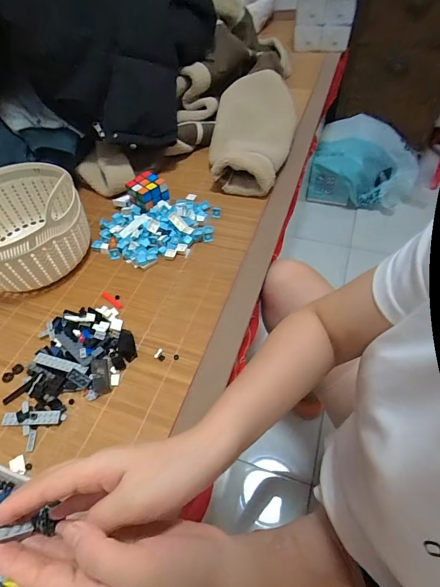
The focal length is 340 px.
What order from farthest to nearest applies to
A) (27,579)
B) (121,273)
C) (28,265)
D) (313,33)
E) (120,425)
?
(313,33) → (121,273) → (28,265) → (120,425) → (27,579)

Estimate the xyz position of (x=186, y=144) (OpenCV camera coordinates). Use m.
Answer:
(-0.080, -0.355, 0.818)

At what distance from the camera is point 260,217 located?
0.69m

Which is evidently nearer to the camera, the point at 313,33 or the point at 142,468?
the point at 142,468

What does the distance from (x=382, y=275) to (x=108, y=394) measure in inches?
14.80

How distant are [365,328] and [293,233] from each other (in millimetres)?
1025

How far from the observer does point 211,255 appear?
628 millimetres

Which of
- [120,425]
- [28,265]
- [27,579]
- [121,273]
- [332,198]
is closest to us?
[27,579]

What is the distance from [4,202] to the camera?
2.162ft

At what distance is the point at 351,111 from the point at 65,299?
4.675ft

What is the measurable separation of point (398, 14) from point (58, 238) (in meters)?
1.42

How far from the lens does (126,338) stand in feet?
1.68

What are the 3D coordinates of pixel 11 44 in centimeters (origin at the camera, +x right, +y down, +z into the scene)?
(-35.7, -42.6, 58.6)

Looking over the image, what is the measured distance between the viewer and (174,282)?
1.930 feet

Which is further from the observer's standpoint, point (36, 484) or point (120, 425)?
point (120, 425)

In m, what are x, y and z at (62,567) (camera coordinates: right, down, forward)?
(-0.101, 0.176, 0.220)

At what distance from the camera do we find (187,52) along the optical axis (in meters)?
0.92

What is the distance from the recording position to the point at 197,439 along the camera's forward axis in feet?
0.86

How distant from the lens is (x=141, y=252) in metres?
0.62

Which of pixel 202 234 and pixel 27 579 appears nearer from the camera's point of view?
pixel 27 579

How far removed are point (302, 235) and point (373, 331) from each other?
40.70 inches

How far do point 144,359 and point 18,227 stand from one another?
41.8 centimetres

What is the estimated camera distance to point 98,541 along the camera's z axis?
20.5 cm
